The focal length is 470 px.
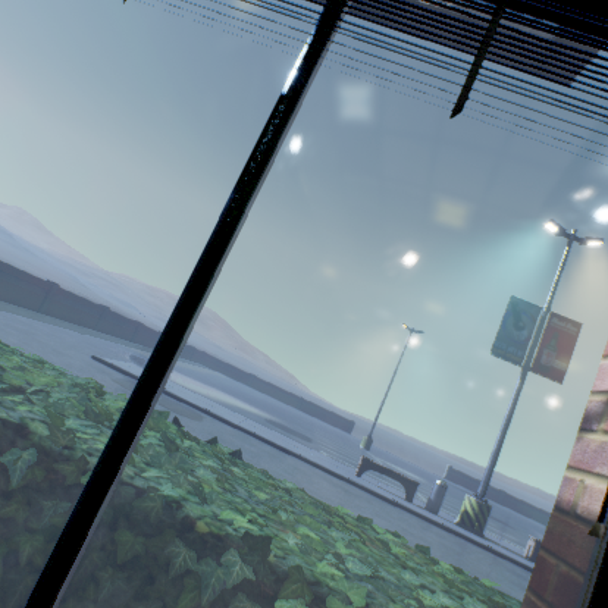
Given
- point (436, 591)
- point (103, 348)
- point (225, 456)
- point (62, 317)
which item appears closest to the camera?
point (436, 591)

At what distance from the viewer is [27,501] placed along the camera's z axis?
1.13m

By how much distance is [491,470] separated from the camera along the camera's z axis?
47.6 feet

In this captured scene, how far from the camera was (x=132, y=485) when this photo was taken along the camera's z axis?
115cm

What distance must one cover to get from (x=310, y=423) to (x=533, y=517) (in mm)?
32828

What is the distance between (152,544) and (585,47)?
3.22 meters

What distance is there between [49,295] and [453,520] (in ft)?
60.8

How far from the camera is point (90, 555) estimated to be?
1.10 meters

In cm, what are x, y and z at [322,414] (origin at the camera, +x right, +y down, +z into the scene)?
(187, 1281, 5501)

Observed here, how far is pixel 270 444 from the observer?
13.0 m

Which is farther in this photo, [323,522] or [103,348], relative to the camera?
[103,348]

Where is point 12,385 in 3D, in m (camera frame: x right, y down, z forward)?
(-0.96, 0.27, 1.48)

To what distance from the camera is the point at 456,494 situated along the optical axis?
32817 millimetres

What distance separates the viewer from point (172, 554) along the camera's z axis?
3.60ft

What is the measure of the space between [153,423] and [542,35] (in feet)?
9.82

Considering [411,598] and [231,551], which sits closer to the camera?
[231,551]

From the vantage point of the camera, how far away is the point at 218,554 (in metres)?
1.12

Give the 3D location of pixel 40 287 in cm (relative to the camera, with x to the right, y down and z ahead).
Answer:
(-1178, -74, 2000)

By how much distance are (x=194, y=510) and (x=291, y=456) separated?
40.5ft

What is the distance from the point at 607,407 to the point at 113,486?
1.30 metres

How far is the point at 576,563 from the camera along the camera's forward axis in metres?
1.20

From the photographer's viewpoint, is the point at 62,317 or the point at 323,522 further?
the point at 62,317

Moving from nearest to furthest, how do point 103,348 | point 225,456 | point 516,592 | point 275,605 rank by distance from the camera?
1. point 275,605
2. point 225,456
3. point 516,592
4. point 103,348
